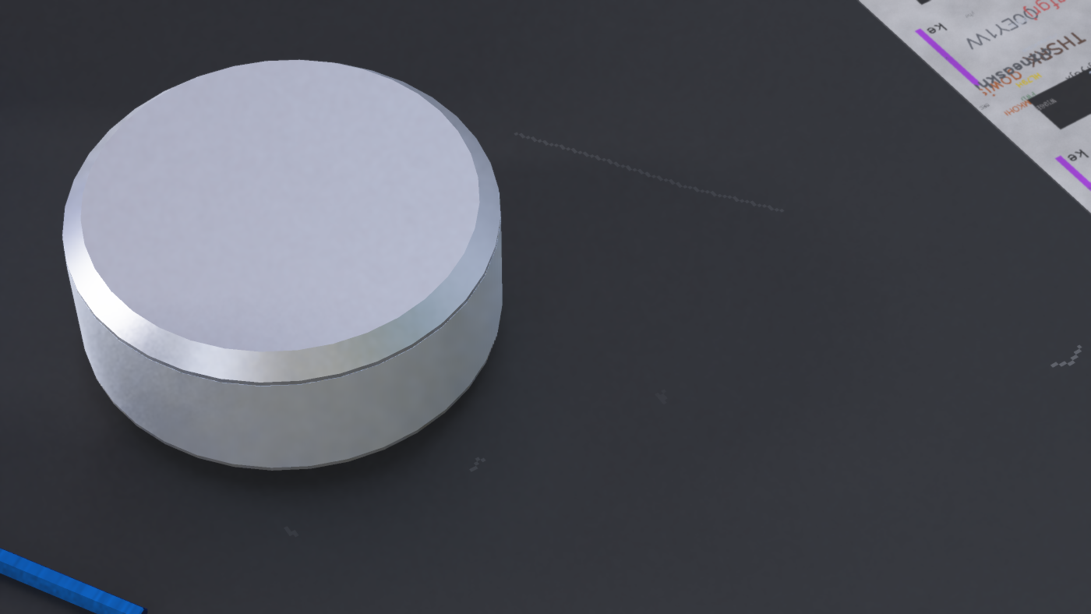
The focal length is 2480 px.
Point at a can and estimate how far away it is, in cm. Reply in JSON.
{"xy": [286, 263], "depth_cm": 46.8}
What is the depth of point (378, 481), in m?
0.48
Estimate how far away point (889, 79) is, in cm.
55.1
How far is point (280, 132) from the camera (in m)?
0.49
